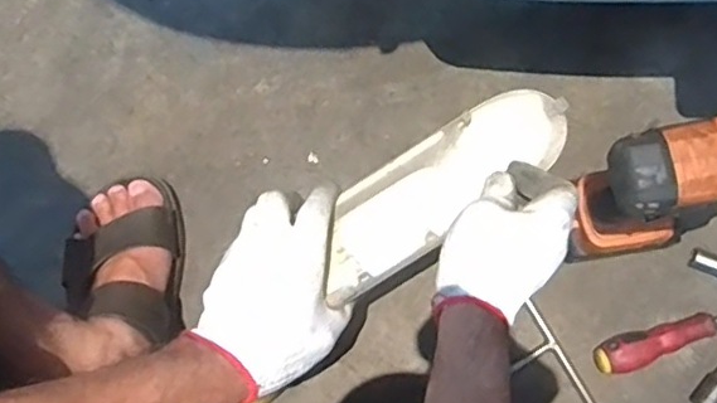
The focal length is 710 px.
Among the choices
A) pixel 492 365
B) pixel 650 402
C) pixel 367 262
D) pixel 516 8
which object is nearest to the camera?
pixel 492 365

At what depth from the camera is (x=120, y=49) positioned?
758 mm

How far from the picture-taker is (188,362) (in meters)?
0.450

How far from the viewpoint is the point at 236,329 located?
500 mm

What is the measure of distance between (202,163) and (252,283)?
249 millimetres

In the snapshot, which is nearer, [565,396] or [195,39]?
[565,396]

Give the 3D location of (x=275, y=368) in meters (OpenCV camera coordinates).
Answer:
(-0.055, 0.111, 0.486)

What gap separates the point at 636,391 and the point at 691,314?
90 millimetres

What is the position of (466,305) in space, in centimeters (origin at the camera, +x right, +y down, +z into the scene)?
(6.7, 6.4, 43.4)

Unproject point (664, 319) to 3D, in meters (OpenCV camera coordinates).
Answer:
(0.291, 0.112, 0.652)

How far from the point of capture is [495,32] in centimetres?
71.3

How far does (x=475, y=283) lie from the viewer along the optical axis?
453 mm

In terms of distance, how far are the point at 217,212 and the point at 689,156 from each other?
0.452 m

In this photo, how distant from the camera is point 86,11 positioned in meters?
0.773

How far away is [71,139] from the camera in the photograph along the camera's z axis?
0.743 meters

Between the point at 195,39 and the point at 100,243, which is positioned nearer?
the point at 100,243

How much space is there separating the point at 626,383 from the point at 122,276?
1.526 feet

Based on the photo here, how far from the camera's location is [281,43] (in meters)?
0.745

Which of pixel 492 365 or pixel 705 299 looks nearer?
pixel 492 365

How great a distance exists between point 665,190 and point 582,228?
0.164m

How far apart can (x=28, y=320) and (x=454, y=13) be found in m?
0.472

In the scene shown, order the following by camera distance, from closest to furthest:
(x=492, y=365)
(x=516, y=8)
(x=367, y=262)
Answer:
(x=492, y=365), (x=367, y=262), (x=516, y=8)

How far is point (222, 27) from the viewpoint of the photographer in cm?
75.5
